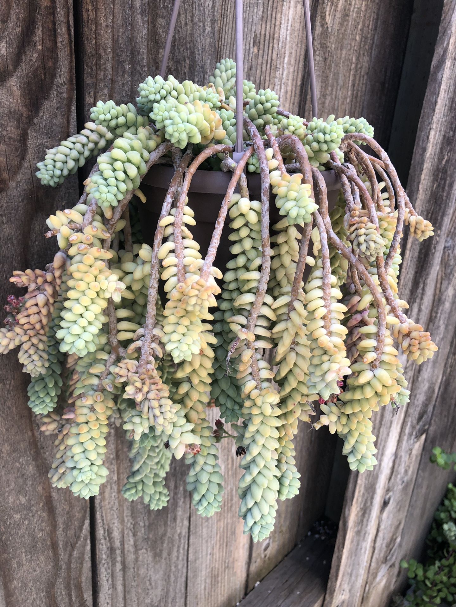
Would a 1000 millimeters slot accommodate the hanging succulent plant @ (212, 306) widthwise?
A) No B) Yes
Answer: B) Yes
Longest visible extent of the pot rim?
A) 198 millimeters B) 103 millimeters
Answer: A) 198 millimeters
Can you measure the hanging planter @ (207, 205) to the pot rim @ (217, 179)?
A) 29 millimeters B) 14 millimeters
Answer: A) 29 millimeters
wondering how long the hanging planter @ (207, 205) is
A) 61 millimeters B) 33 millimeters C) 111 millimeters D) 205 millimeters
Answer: D) 205 millimeters
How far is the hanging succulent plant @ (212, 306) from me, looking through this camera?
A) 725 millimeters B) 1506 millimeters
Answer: A) 725 millimeters
